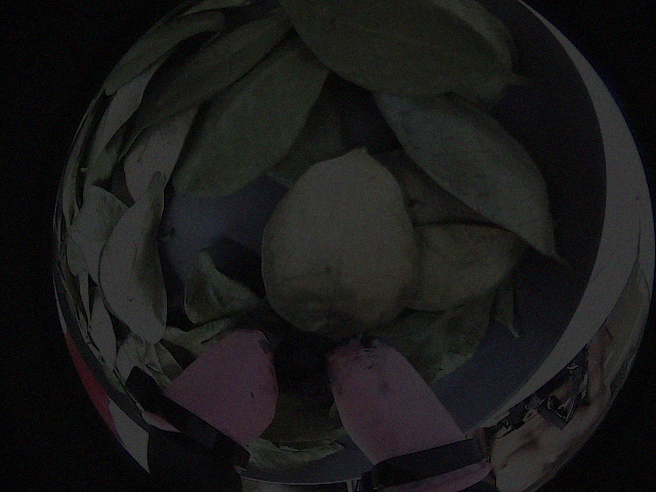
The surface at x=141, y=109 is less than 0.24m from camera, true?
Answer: Yes
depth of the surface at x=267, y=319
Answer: About 0.110m
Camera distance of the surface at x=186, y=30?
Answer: About 0.102m
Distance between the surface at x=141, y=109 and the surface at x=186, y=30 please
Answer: About 0.026m
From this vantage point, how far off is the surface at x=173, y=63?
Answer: About 0.104m
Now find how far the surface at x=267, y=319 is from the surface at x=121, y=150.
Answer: About 0.067m
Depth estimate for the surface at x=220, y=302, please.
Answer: About 0.111m
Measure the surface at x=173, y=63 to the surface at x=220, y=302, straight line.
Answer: About 0.072m
